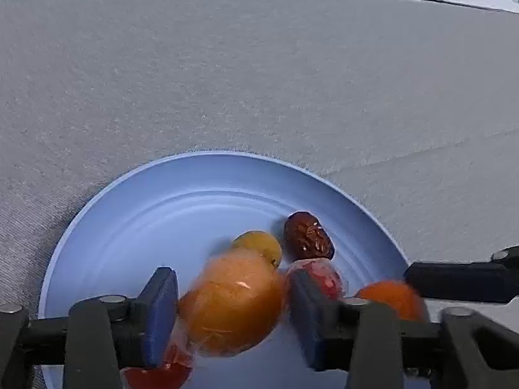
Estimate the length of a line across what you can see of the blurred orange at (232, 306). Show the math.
Real size ~ 3.6 cm
Edge pixels: (198, 350), (267, 261)
Size in the image = sqrt((267 - 198)**2 + (350 - 261)**2) = 113 px
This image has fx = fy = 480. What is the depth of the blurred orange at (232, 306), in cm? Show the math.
Depth = focal length * real size / size in the image = 480 * 3.6 / 113 = 15.3 cm
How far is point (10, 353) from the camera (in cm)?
7.2
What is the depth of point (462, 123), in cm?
40.2
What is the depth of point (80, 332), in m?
0.08
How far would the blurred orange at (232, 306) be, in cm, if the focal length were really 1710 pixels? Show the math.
Depth = focal length * real size / size in the image = 1710 * 3.6 / 113 = 54.5 cm
